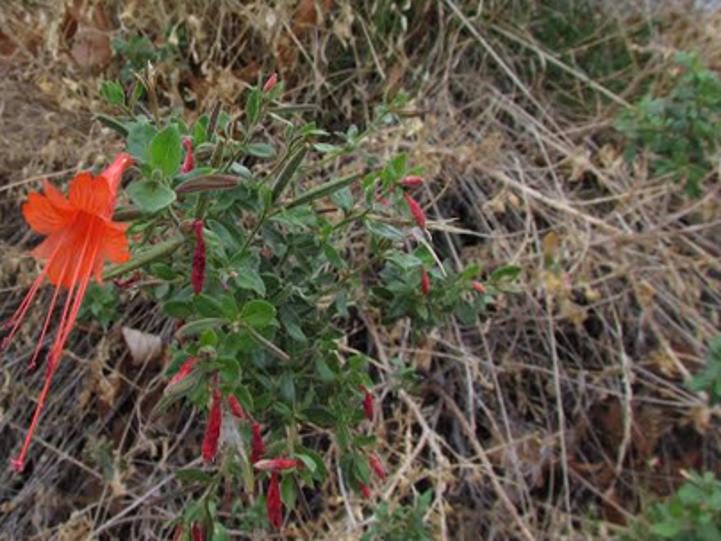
**Question:** what is distance of the spot at pixel (286, 300) to the camera
**Answer:** 0.286 m

**Question:** distance from camera to the green stem at (145, 258)?
**Answer:** 0.249 m

**Question:** Who's closer to the camera, the spot at pixel (430, 300) or the spot at pixel (709, 520)?
**Answer:** the spot at pixel (430, 300)

**Question:** Straight-line distance, the green stem at (145, 258) to the spot at pixel (307, 245)?
**Answer:** 0.054 m

**Question:** Between the spot at pixel (286, 300) and the spot at pixel (430, 300), what's the distance?
**Answer:** 0.046 m

